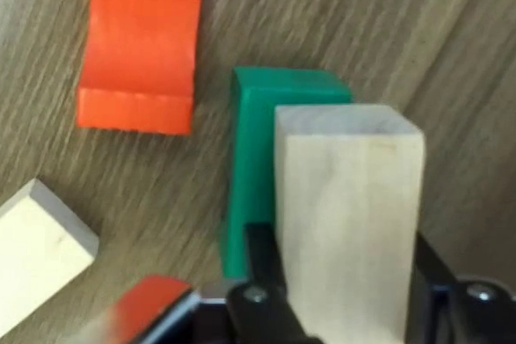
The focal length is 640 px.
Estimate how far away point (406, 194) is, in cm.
14.6
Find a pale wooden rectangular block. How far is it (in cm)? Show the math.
Pixel: (352, 210)
Endpoints: (278, 243), (414, 243)
Apparent size = 414 - 278 = 136 px
Actual size ≈ 3.2 cm
Distance = focal length · actual size / apparent size = 640 · 3.2 / 136 = 15.1 cm
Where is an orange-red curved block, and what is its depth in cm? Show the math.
Pixel: (145, 6)
Endpoints: (90, 0), (200, 10)
Apparent size = √((200 - 90)² + (10 - 0)²) = 110 px
Actual size ≈ 3.0 cm
Distance = focal length · actual size / apparent size = 640 · 3.0 / 110 = 17.5 cm
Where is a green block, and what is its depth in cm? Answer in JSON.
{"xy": [251, 166], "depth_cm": 17.5}
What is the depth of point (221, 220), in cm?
21.1
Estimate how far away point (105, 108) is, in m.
0.167
